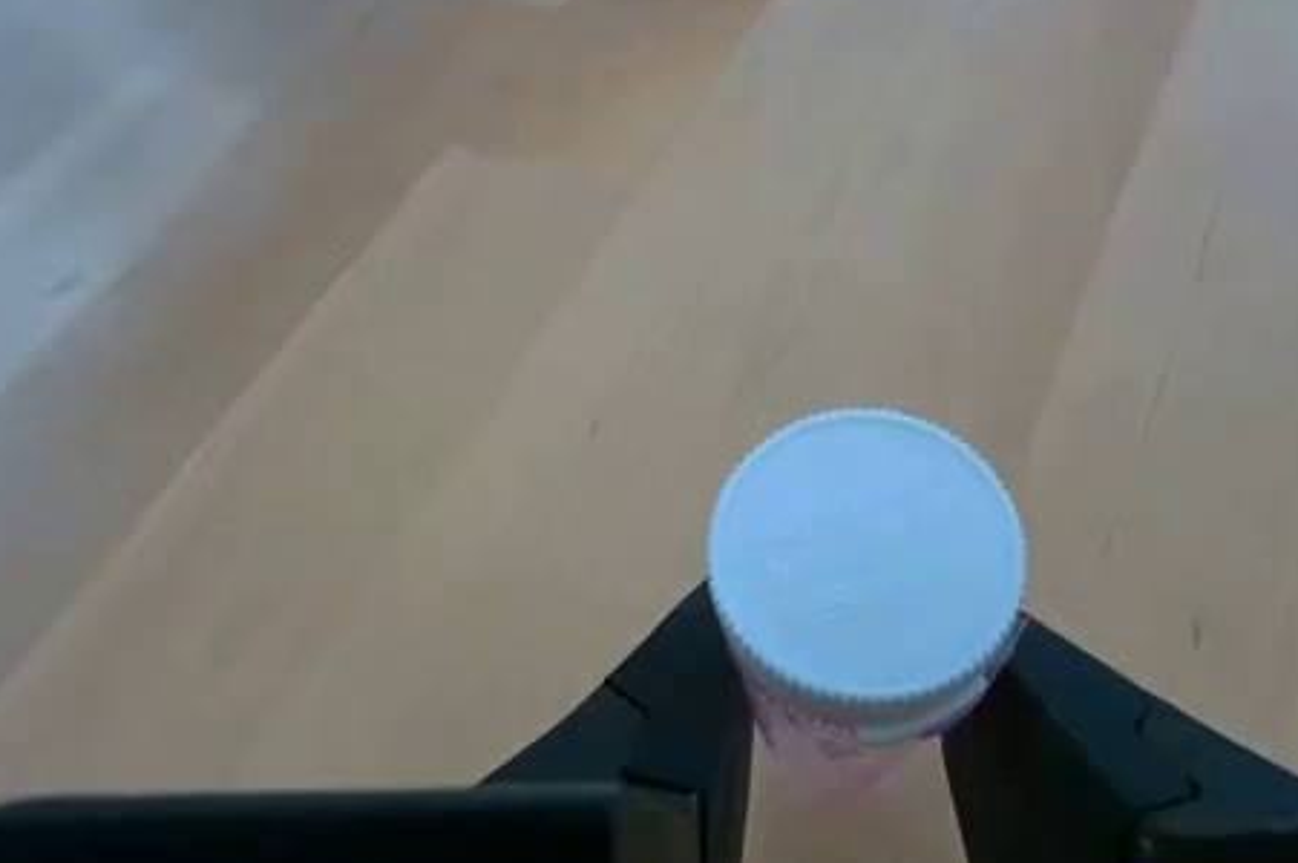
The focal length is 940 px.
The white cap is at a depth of 7.9cm.
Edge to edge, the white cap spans 2.7cm.
